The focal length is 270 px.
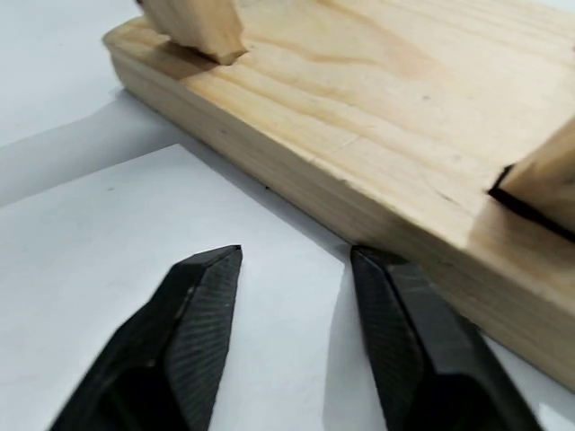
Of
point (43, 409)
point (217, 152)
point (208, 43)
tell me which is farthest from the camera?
point (217, 152)

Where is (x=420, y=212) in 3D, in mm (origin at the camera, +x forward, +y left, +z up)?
(74, -34, 6)

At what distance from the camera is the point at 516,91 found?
9.6 cm

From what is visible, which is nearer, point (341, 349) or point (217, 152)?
point (341, 349)

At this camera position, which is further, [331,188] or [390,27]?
[390,27]

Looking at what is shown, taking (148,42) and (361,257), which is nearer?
(361,257)

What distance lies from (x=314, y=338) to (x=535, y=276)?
59 millimetres

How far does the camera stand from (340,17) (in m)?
0.131

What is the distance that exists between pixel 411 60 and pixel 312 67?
40mm

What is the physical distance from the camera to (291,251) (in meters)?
0.102

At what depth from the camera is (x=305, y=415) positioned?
74 millimetres

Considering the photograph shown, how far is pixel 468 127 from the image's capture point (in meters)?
0.088

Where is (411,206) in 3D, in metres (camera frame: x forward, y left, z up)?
(0.075, -0.032, 0.008)

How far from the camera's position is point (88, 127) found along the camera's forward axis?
0.141m

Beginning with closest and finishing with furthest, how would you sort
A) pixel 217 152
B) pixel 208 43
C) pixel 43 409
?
pixel 43 409, pixel 208 43, pixel 217 152

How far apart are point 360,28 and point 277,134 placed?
7.7cm

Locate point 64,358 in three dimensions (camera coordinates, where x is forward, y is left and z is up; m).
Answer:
(0.084, 0.071, -0.038)

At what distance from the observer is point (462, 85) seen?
0.100 m

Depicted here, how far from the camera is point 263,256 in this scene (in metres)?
0.101

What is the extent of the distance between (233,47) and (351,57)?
0.165 ft

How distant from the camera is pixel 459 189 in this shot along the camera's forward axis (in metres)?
0.076

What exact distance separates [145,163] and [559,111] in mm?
163

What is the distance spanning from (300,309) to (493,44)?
0.134 m
